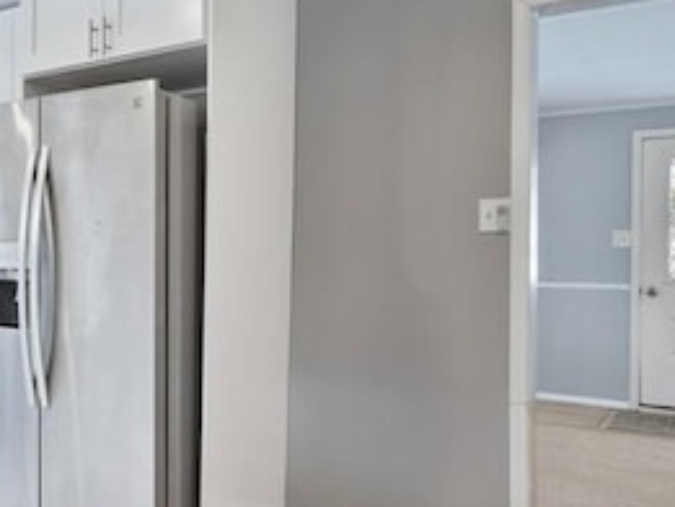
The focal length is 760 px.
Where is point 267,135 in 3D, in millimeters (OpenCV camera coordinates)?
(-280, -445, 2876)

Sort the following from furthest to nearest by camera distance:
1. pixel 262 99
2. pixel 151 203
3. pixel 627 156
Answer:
pixel 627 156, pixel 262 99, pixel 151 203

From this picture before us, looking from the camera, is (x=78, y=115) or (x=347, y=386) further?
(x=347, y=386)

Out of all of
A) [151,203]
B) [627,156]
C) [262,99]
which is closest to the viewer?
[151,203]

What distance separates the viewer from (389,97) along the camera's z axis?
291cm

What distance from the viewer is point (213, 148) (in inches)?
101

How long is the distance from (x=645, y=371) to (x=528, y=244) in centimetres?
382

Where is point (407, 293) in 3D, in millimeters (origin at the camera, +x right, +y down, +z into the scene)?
(237, 149, 2863)

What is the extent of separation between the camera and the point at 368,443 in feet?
9.50

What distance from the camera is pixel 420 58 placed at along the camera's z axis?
2.86m

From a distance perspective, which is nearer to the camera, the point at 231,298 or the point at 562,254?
the point at 231,298

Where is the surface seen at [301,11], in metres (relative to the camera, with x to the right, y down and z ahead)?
(-0.16, -0.97, 3.07)

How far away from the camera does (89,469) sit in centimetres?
249

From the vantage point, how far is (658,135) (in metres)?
6.02

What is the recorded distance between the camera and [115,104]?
8.02ft

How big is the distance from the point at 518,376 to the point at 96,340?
143 cm

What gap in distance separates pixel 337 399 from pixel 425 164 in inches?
37.4

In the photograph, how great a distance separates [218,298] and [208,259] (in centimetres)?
15

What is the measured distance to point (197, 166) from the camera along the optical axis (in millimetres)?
2638

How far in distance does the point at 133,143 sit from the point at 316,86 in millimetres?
890

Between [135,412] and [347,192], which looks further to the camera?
[347,192]

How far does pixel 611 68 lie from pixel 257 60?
2.96 m

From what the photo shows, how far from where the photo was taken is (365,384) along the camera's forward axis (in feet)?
9.55
